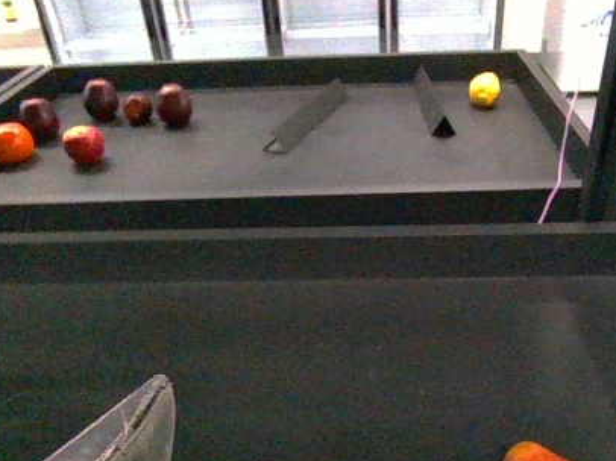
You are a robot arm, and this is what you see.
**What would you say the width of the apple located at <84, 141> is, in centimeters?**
7.3 centimeters

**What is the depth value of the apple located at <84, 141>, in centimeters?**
112.6 centimeters

